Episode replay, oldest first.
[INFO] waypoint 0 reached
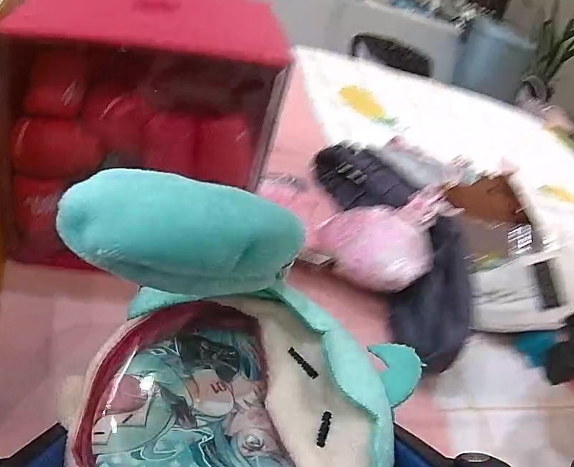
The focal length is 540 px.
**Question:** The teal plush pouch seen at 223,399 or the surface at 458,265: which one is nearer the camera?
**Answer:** teal plush pouch seen at 223,399

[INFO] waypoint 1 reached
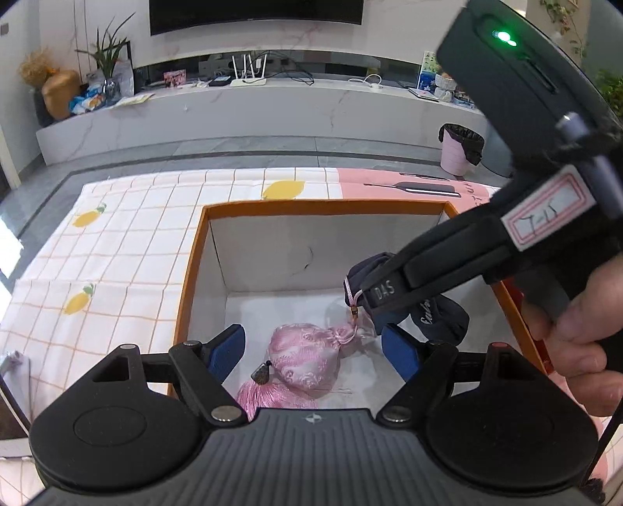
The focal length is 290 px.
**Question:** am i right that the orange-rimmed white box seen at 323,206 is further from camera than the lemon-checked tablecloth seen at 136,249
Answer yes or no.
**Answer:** No

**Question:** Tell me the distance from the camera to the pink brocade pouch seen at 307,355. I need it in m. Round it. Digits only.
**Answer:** 0.21

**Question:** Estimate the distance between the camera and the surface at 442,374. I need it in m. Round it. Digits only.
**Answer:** 0.08

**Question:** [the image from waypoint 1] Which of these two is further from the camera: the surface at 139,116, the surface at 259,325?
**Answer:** surface at 139,116

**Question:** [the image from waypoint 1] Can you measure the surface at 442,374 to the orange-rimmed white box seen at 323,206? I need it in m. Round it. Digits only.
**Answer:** 0.17

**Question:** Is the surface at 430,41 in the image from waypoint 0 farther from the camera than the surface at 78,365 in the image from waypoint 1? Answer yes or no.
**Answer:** Yes

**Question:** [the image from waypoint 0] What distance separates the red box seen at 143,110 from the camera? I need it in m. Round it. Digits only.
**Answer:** 0.21

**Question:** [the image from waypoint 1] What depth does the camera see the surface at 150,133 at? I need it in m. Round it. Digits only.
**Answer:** 1.41

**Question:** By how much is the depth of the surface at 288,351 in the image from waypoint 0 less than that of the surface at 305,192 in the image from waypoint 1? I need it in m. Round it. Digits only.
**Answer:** 0.29

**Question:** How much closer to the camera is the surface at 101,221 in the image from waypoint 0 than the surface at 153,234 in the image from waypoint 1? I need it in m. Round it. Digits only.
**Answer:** 0.24

